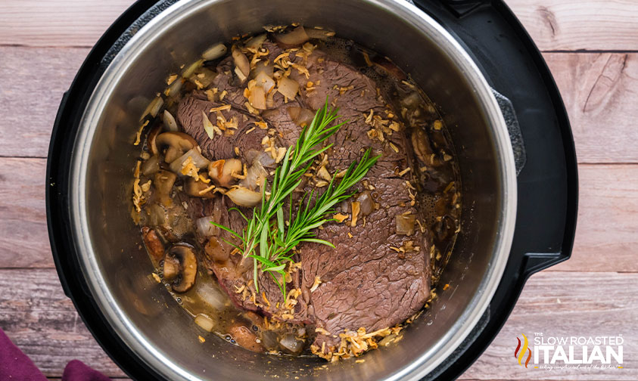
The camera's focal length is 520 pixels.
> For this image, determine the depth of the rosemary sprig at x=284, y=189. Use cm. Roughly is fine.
32 cm
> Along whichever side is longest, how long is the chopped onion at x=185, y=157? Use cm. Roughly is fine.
2 cm
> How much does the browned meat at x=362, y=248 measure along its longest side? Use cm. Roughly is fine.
19 cm
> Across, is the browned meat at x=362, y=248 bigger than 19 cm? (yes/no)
No
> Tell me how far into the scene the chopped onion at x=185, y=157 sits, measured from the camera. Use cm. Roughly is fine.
33 cm
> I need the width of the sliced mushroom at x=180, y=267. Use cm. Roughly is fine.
2 cm
